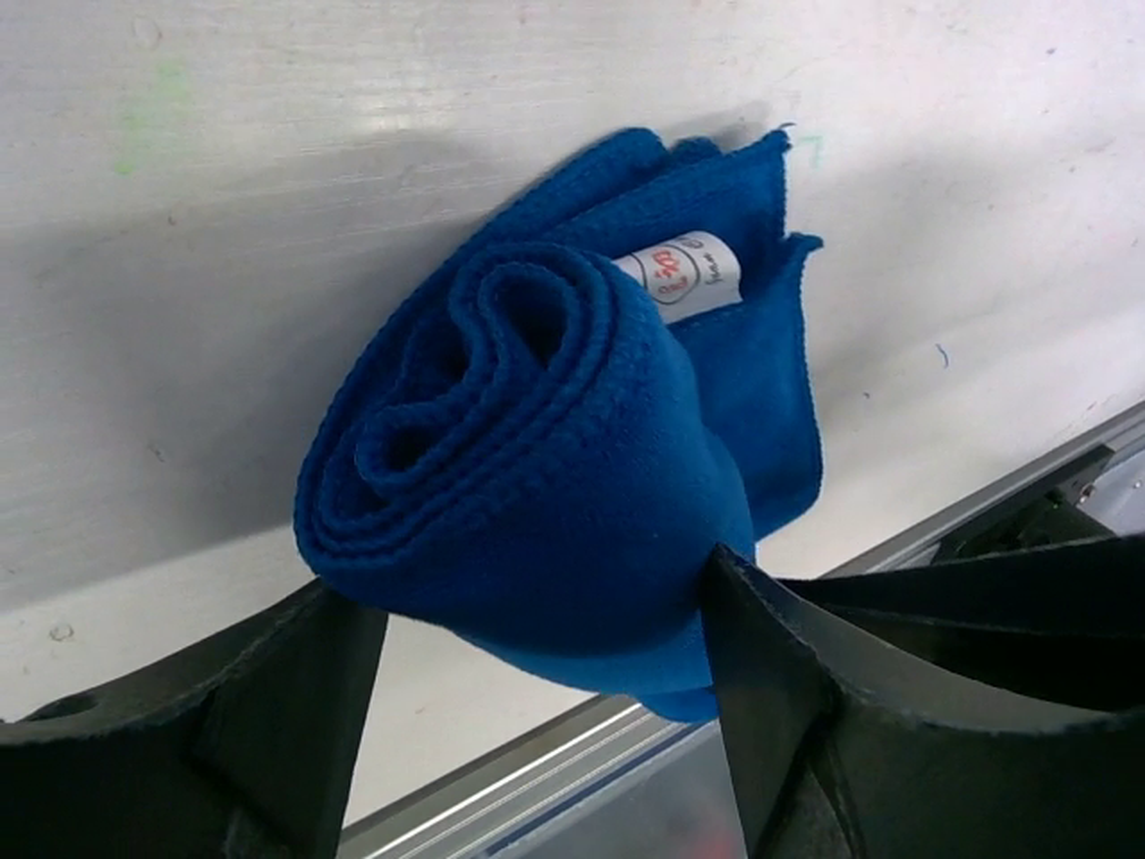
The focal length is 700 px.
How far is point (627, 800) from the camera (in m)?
0.398
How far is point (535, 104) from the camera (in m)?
0.126
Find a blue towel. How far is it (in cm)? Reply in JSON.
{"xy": [530, 466], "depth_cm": 10.2}
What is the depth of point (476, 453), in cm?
10.4
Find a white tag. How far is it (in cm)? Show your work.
Position in the image: (689, 272)
Opposite edges: (669, 241), (693, 314)
Size in the image = sqrt((693 - 669)**2 + (314 - 241)**2) = 77 px
Actual size ~ 1.6 cm
Distance = focal length * actual size / size in the image = 700 * 1.6 / 77 = 14.5 cm
